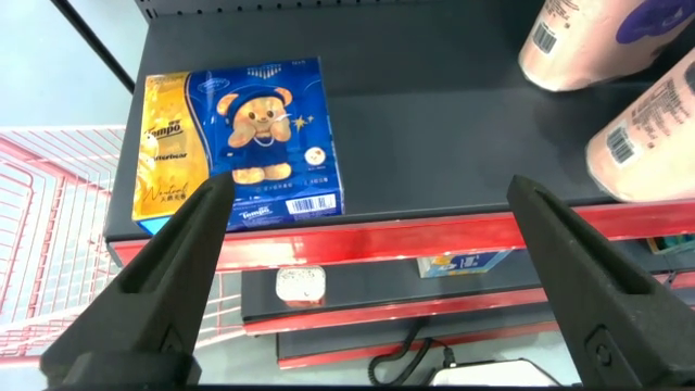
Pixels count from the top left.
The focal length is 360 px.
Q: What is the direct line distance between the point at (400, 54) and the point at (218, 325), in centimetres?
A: 99.5 cm
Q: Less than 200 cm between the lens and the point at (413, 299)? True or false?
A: True
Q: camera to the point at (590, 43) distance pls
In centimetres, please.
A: 31.1 cm
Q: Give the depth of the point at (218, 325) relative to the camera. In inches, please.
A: 42.7 in
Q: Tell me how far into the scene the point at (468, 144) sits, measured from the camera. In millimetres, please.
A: 337 mm
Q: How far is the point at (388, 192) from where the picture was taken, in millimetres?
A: 313 mm
